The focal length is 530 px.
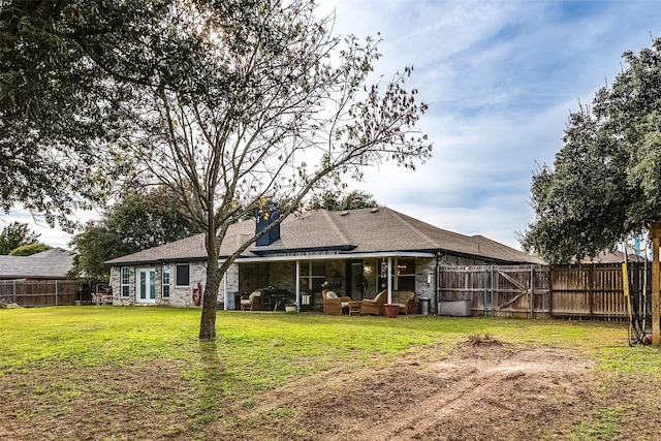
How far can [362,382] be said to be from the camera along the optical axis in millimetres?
6738

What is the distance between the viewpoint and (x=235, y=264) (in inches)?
916

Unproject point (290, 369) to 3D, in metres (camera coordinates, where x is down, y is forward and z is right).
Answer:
(2.18, 7.72, -0.58)

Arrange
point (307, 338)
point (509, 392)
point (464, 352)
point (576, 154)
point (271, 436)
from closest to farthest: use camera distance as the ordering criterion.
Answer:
point (271, 436)
point (509, 392)
point (464, 352)
point (307, 338)
point (576, 154)

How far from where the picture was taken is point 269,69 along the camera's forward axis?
8672 millimetres

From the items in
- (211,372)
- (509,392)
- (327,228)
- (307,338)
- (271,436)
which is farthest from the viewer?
(327,228)

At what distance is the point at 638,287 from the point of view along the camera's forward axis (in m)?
13.9

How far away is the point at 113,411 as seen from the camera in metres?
5.78

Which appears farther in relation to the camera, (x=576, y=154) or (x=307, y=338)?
(x=576, y=154)

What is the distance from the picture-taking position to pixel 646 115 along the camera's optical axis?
44.4ft

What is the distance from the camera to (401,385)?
260 inches

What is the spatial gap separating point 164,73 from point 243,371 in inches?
167

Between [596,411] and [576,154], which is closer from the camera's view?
[596,411]

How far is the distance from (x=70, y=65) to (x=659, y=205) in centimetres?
1237

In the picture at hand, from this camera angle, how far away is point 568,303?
16188 millimetres

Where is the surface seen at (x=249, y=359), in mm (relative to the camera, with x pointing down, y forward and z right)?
(2262, 8539, -1315)

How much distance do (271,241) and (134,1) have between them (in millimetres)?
17653

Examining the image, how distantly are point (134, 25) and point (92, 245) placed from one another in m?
30.7

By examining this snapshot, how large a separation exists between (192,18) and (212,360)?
5.16 m

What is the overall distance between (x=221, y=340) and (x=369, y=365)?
4.00m

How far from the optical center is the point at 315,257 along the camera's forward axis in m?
19.3

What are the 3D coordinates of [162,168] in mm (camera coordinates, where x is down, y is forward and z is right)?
(-1034, 10539, -3360)
